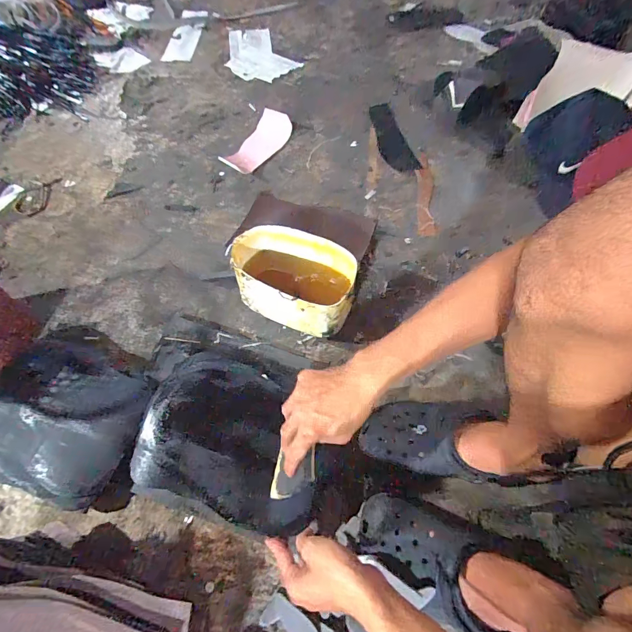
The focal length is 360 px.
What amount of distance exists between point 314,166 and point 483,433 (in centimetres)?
67.9

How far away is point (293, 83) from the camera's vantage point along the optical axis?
998 millimetres

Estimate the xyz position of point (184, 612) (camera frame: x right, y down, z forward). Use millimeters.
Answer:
(-115, 259, 318)

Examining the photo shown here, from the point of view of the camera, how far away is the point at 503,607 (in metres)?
0.39

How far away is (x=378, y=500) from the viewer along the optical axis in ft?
1.62

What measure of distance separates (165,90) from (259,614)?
116.5 centimetres

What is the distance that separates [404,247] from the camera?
73.2cm

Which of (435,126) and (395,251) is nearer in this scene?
(395,251)

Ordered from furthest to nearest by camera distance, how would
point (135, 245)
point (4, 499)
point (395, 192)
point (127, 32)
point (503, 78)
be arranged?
point (127, 32) > point (503, 78) > point (395, 192) > point (135, 245) > point (4, 499)

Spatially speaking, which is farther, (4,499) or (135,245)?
(135,245)

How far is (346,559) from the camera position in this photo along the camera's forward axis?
0.37 metres

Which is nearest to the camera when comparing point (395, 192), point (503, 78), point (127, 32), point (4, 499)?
point (4, 499)

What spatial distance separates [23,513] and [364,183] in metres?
0.85

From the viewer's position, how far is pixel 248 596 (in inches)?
18.79

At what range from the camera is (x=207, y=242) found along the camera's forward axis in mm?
738

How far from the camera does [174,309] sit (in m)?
0.67

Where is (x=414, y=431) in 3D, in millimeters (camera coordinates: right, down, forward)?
(142, 165, 519)

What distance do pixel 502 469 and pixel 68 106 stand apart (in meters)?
1.22

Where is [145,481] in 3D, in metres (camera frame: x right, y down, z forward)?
(-0.231, 0.224, 0.492)

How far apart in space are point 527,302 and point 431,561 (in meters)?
0.38

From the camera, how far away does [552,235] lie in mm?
199

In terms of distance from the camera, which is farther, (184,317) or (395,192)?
(395,192)

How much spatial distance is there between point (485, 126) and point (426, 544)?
3.129ft
